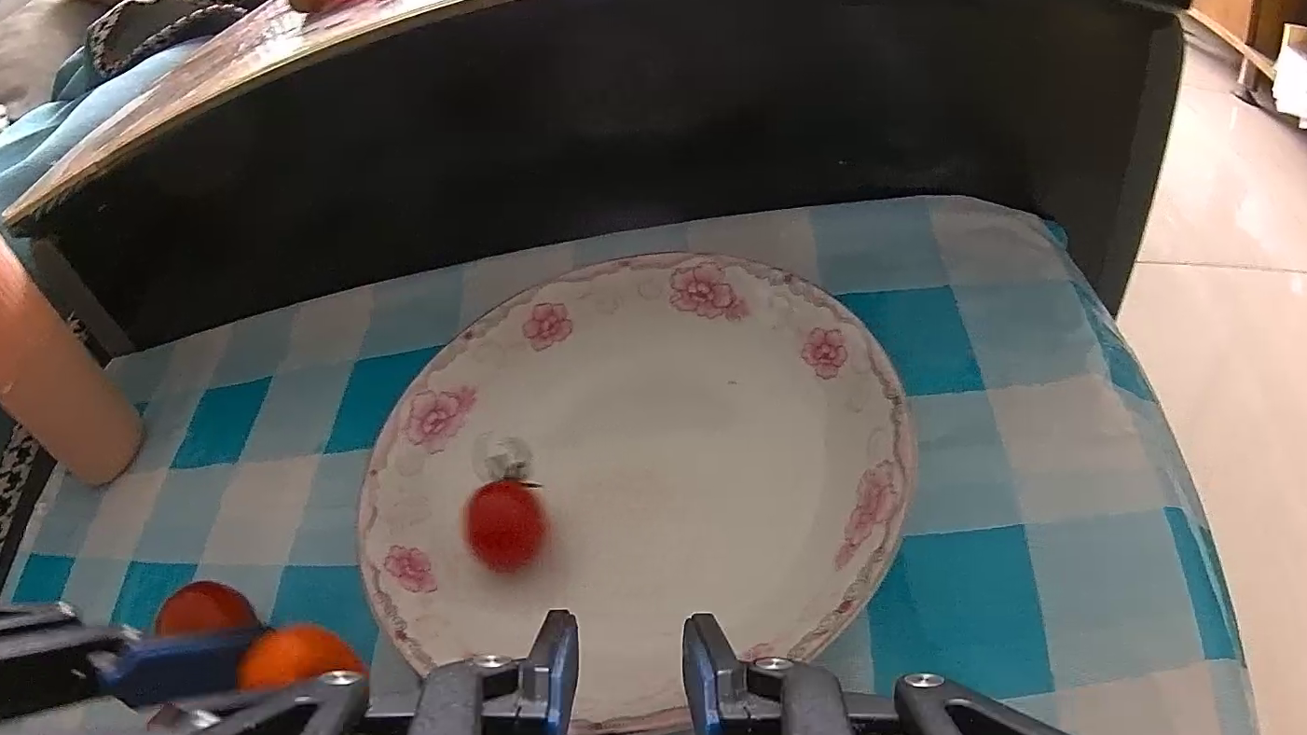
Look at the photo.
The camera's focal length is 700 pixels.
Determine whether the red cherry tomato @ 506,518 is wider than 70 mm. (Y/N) N
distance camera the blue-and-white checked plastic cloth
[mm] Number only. 190
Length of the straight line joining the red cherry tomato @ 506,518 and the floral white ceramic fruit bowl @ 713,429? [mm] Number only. 80
